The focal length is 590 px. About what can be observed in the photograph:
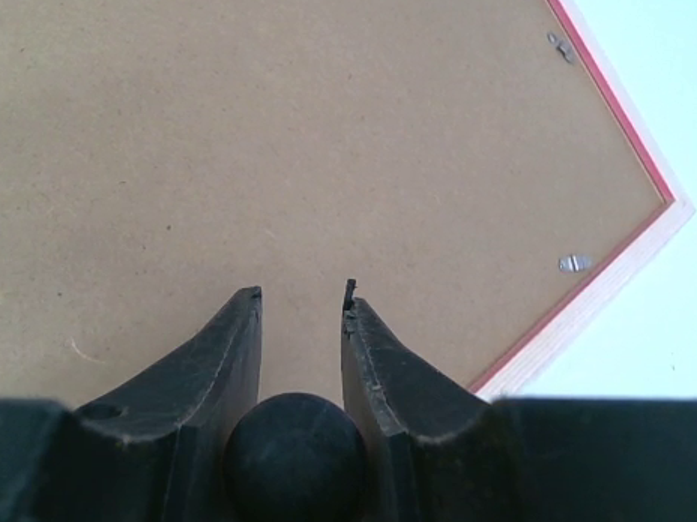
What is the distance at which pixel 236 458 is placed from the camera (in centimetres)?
8.6

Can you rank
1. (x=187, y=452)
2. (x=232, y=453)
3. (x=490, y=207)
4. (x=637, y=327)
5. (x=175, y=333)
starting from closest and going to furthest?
(x=187, y=452) → (x=232, y=453) → (x=175, y=333) → (x=490, y=207) → (x=637, y=327)

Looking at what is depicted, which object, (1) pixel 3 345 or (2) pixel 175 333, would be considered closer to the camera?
(1) pixel 3 345

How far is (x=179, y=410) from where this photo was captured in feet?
0.252

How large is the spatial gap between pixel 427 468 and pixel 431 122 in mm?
263

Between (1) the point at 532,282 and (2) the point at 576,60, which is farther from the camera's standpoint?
(2) the point at 576,60

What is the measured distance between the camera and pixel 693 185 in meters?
0.406

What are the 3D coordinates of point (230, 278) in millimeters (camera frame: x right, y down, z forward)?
(-46, 7, 226)

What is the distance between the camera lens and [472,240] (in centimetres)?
29.0

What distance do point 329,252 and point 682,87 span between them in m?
0.328

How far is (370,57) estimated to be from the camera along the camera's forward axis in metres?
0.283

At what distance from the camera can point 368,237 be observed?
26.1 cm

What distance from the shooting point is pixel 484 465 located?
0.042 metres

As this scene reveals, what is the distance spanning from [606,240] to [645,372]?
0.076m

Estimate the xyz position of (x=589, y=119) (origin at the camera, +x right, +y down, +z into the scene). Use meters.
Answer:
(0.144, -0.085, 0.357)

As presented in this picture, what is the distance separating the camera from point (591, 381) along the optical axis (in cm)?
31.5

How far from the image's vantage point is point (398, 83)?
11.34 inches

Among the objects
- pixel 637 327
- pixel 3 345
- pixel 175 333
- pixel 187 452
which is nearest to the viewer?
pixel 187 452

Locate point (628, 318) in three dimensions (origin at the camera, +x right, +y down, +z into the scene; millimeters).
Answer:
(157, 32, 341)

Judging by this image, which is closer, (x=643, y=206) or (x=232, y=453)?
(x=232, y=453)

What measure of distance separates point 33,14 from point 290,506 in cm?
21.0

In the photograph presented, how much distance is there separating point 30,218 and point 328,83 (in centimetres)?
14.1

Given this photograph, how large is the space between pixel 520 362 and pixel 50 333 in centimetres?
20.8
